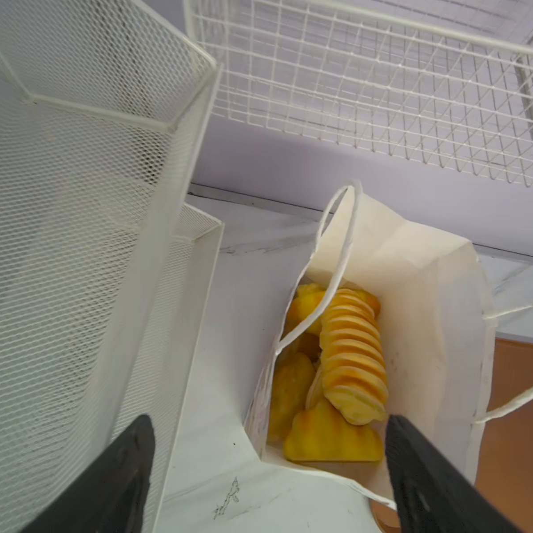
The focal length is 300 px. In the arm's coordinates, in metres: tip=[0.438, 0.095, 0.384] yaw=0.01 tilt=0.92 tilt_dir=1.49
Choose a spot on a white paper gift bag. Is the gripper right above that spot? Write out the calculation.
White paper gift bag: at (417, 265)
Where the gripper would land: (240, 421)
Gap right in the picture ~ 0.168 m
Gap up in the picture ~ 0.134 m
Picture right, in the arm's axes = (cos(yaw), sin(yaw)) = (cos(0.01), sin(0.01)) = (1.000, 0.010)
Picture up, in the arm's axes = (-sin(yaw), cos(yaw)) = (-0.010, 1.000)
Move = gap right * picture right + gap up * picture up = 0.168 * (1.000, 0.010) + 0.134 * (-0.010, 1.000) = (0.167, 0.136) m
New position = tip + move = (0.438, 0.095) + (0.167, 0.136) = (0.605, 0.231) m
Distance to move = sqrt(0.167**2 + 0.136**2) = 0.215 m
Lined up (within 0.02 m)? 0.215 >= 0.02, so no
